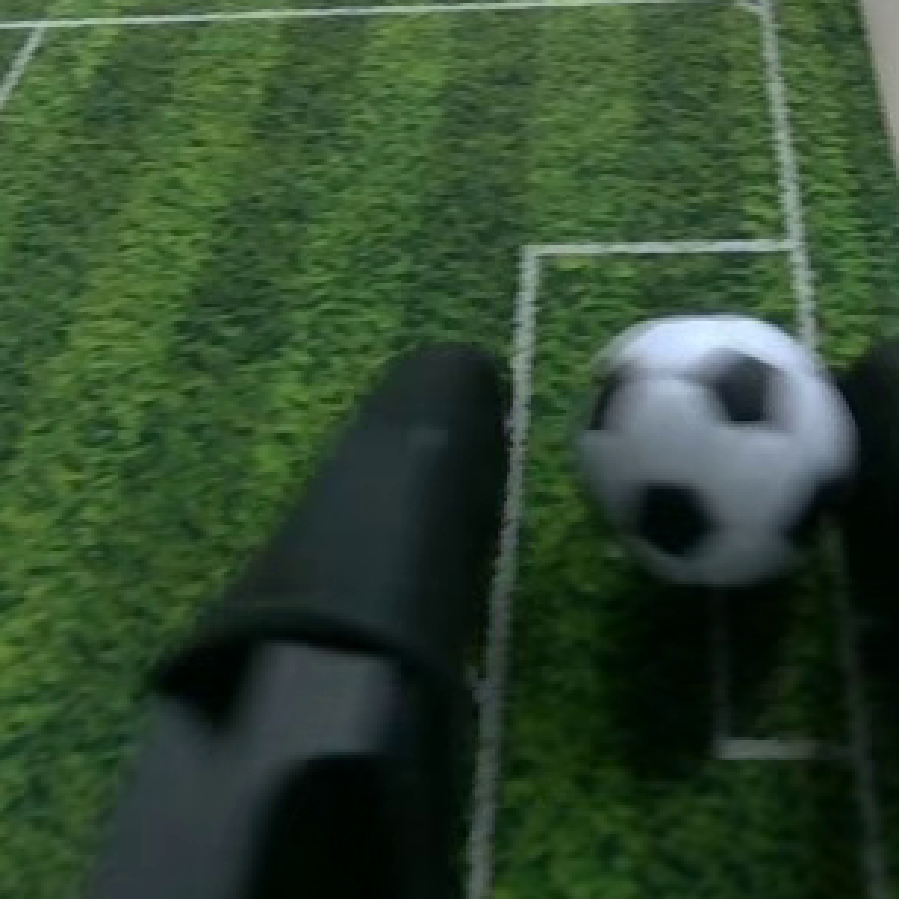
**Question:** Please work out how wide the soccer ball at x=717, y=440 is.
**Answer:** 0.024 metres

